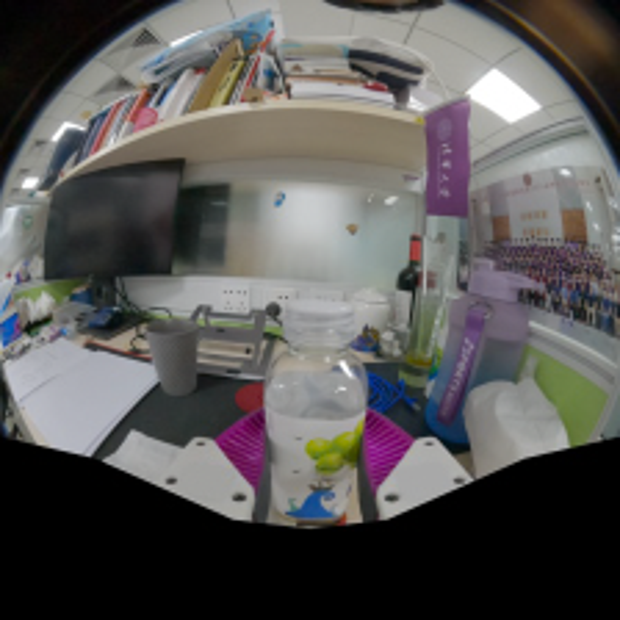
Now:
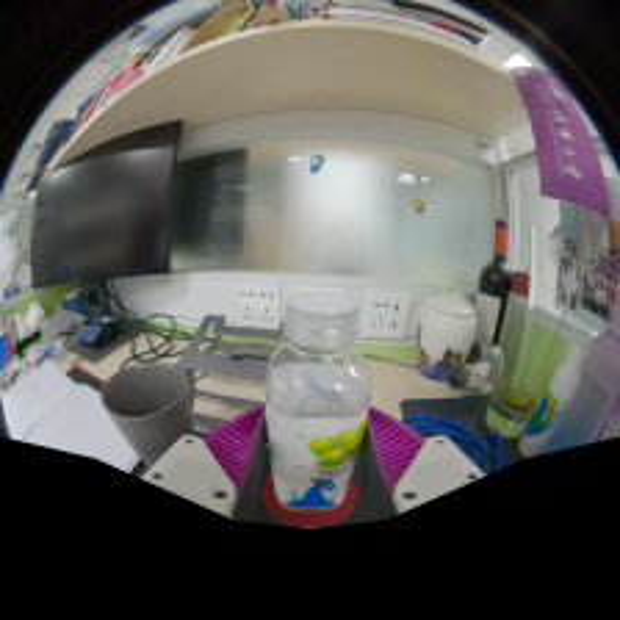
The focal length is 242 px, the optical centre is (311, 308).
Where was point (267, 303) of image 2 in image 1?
[242, 298]
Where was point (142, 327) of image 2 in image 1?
[143, 317]
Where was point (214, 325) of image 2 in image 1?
[203, 312]
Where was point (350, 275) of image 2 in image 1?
[301, 279]
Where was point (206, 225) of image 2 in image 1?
[198, 240]
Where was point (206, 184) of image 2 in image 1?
[199, 208]
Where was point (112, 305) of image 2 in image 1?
[117, 299]
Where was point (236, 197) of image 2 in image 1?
[221, 220]
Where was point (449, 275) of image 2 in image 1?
[377, 278]
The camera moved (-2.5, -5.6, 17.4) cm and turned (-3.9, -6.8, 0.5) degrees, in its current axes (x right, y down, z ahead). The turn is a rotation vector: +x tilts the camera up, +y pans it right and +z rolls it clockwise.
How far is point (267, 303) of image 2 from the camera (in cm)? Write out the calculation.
Same point in image 1: (242, 298)
Lens distortion: small
Corrected for the turn = (242, 298) rotated by (3.9, 6.8, -0.5) degrees = (272, 282)
Parallax in y = 282 - 303 = -21 px
Pixels from centre = 282 - 308 = -26 px
Depth = (focal length · move down - pixels from centre · move ahead) / parallax = (242 · (-5.6) - (-26) · 17.4) / (-21) = (-1355.2 - (-452.4)) / (-21) = -902.8 / (-21) = 43.0 cm
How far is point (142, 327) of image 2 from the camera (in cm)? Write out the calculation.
Same point in image 1: (143, 317)
Lens distortion: too large to triangulate
Depth by eye ≈ 47.6 cm
